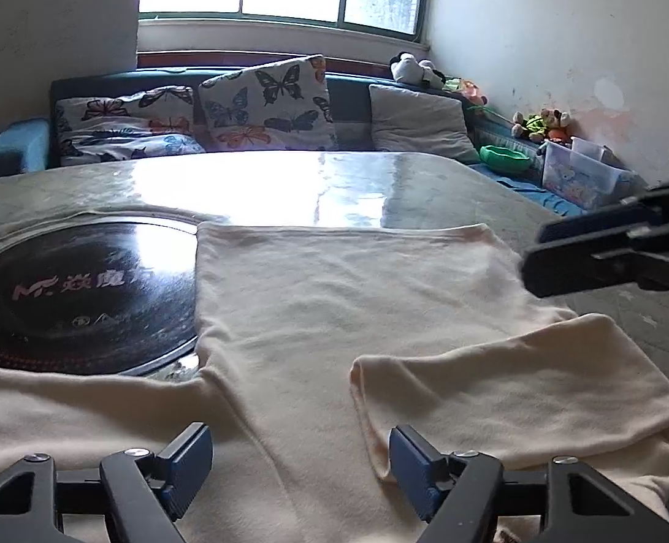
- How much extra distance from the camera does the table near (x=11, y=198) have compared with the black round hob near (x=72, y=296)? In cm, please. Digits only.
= 15.4
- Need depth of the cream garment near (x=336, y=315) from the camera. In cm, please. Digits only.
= 29.0
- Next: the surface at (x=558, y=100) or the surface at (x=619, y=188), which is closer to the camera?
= surface at (x=619, y=188)
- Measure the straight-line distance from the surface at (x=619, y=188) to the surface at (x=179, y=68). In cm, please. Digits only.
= 210.2
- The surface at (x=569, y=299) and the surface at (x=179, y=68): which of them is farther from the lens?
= surface at (x=179, y=68)
